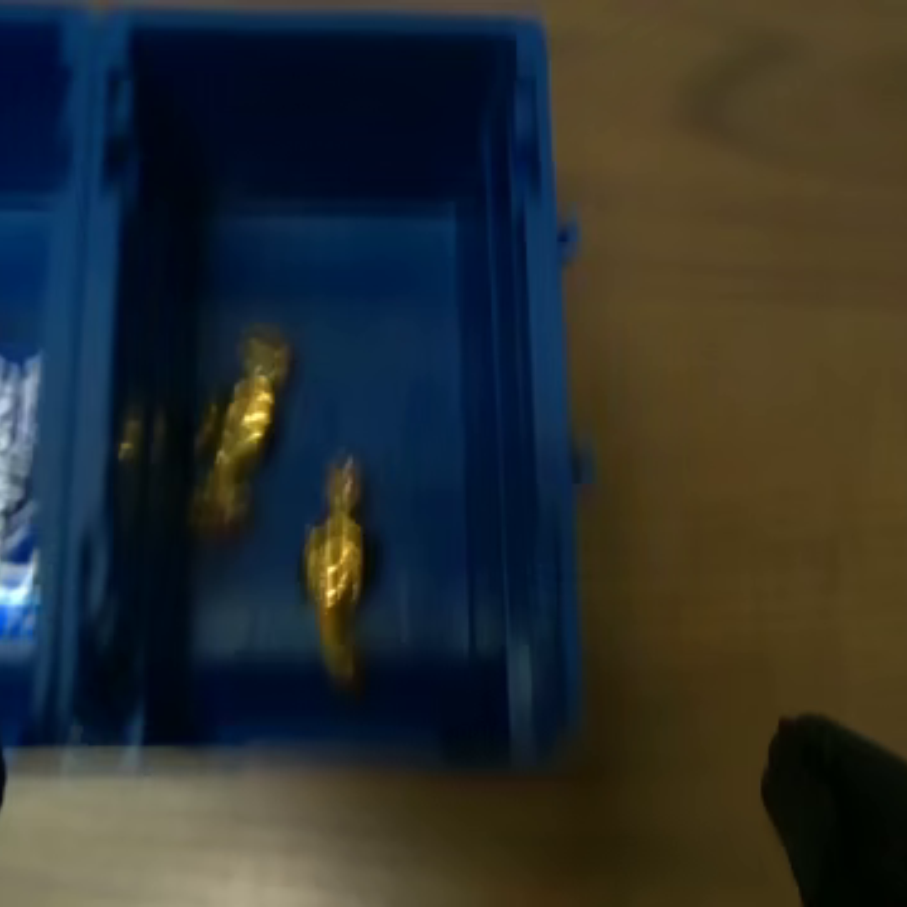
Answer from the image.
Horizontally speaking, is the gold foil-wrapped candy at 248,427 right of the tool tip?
No.
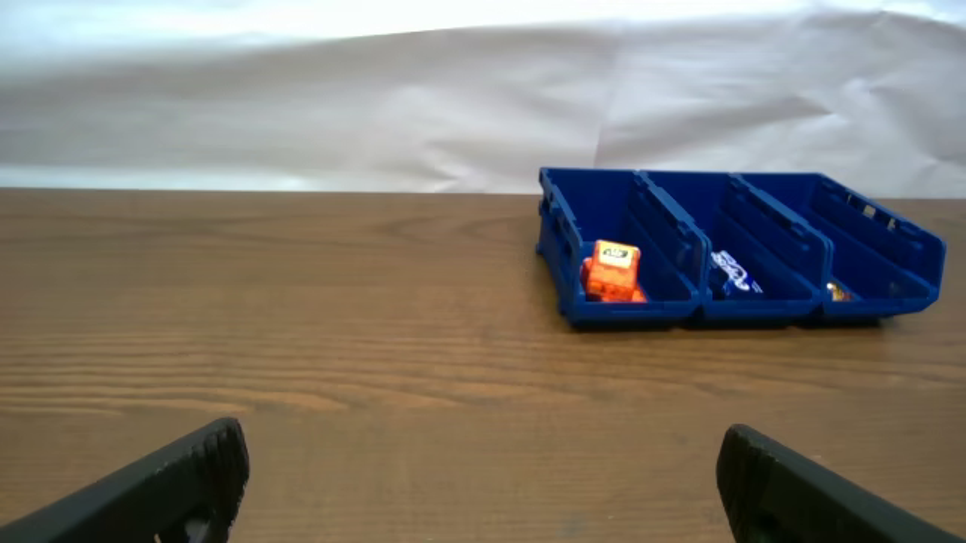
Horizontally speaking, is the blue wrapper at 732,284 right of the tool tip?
Yes.
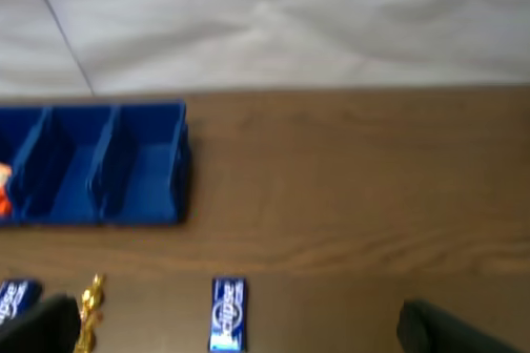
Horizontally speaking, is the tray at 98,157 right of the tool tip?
No.
